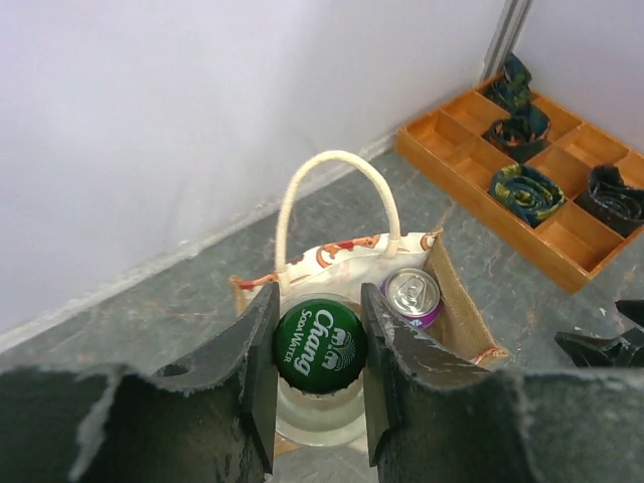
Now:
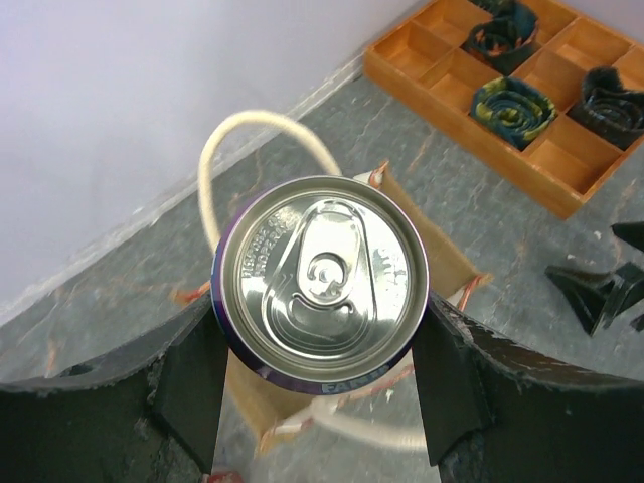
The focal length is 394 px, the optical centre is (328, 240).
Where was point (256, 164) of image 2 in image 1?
[292, 215]
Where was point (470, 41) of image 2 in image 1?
[491, 132]
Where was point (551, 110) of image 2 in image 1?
[561, 196]
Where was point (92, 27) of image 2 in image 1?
[190, 84]
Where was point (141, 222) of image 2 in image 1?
[181, 254]
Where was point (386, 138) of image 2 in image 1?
[412, 205]
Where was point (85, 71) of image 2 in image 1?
[174, 117]
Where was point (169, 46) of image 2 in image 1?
[244, 106]
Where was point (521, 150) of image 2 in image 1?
[534, 227]
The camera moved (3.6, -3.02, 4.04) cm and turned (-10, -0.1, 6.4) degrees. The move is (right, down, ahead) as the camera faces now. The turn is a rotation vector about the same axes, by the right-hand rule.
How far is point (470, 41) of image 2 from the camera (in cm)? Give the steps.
Same point in image 1: (491, 132)
Lens distortion: small
With the camera's turn undone = (491, 132) rotated by (10, 0.1, -6.4) degrees = (485, 34)
Shift in x = 485 − 470 = 15 px
Pixels from centre = 485 − 328 = 157 px
Depth = (focal length × move right − pixels from centre × move ahead) ÷ shift = (394 × 3.6 − 157 × 4.04) ÷ 15 = (1418.4 − 634.28) ÷ 15 = 784.12 ÷ 15 = 52.3 cm
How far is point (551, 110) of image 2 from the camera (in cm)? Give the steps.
Same point in image 1: (561, 196)
Lens distortion: small
With the camera's turn undone = (561, 196) rotated by (10, 0.1, -6.4) degrees = (561, 97)
Shift in y = 97 − 110 = -13 px
Pixels from centre = 97 − 240 = -143 px
Depth = (focal length × move down − pixels from centre × move ahead) ÷ shift = (394 × (-3.02) − (-143) × 4.04) ÷ (-13) = (-1189.88 − (-577.72)) ÷ (-13) = -612.16 ÷ (-13) = 47.1 cm
